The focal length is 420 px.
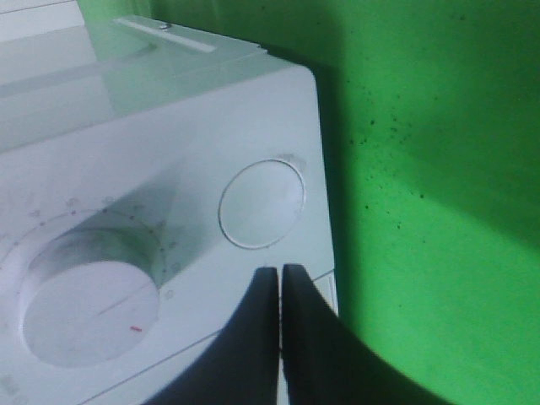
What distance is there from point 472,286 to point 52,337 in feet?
0.404

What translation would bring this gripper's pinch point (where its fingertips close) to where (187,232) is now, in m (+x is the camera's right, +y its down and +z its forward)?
(-0.028, -0.016, 0.023)

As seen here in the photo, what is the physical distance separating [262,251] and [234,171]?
0.038 m

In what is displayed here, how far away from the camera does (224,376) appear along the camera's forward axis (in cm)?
6.6

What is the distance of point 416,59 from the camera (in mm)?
119

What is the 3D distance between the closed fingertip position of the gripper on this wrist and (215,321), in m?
0.056

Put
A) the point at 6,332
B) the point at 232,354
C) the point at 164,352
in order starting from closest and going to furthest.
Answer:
the point at 232,354 → the point at 6,332 → the point at 164,352

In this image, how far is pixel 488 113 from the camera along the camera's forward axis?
104 millimetres

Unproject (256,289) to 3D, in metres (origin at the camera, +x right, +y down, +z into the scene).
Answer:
(-0.003, 0.024, 0.100)

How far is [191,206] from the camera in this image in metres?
0.140

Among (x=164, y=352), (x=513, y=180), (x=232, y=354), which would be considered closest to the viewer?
(x=232, y=354)

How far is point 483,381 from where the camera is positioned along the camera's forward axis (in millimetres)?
136

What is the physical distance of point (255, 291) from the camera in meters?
0.100

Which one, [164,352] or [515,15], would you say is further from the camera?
[164,352]

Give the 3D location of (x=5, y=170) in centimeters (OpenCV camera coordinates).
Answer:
(-6.9, -0.4, 11.1)

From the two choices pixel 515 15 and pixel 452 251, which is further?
pixel 452 251

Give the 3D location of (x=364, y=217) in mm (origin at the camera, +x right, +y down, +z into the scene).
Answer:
(38, 12, 169)

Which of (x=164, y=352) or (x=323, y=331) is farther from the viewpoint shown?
(x=164, y=352)

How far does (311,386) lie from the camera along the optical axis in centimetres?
6.4

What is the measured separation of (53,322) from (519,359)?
0.130m

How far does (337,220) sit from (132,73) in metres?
0.107

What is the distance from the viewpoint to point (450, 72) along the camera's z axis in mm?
110

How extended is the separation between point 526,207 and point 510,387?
59mm

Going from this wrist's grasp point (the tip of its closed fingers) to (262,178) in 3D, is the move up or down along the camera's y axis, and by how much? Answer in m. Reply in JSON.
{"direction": "up", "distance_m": 0.034}

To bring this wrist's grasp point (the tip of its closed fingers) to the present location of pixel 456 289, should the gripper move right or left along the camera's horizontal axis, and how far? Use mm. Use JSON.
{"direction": "right", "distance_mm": 59}

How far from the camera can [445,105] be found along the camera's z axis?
4.52 inches
